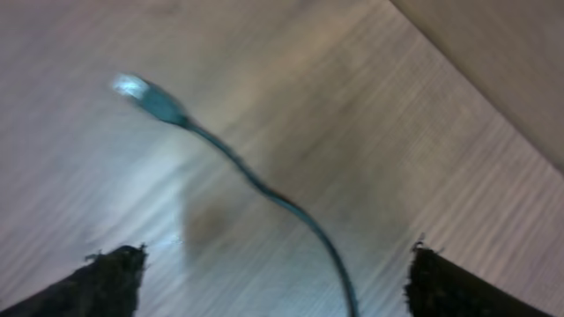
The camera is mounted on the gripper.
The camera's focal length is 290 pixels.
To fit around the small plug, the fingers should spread 0.017 meters.
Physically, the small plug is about 0.054 meters in length.
